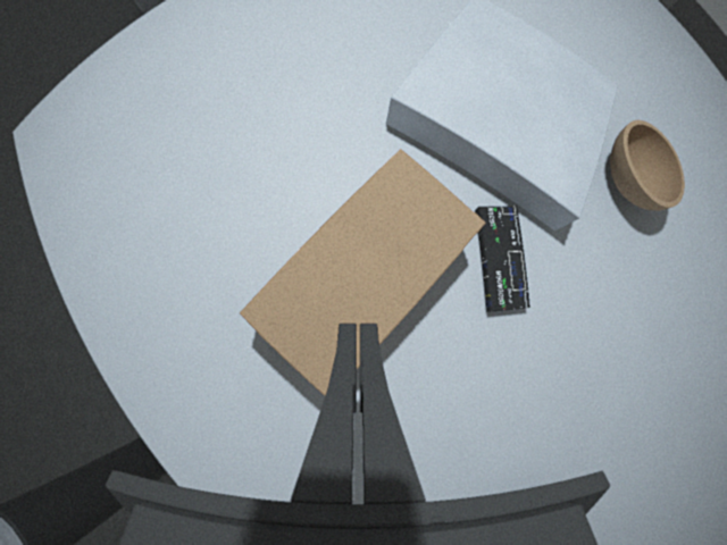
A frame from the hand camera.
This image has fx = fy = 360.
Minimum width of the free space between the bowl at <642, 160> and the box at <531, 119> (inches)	0.6 inches
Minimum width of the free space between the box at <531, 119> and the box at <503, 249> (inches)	0.3 inches
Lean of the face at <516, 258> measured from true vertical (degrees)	90°
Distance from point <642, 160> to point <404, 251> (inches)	11.3 inches
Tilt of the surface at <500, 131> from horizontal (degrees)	0°
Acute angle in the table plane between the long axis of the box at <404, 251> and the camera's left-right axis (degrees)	47°
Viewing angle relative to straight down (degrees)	9°
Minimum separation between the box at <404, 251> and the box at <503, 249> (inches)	0.6 inches
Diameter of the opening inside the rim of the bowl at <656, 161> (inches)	3.0 inches
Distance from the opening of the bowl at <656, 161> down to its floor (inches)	1.7 inches
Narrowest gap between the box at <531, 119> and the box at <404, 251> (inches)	1.6 inches
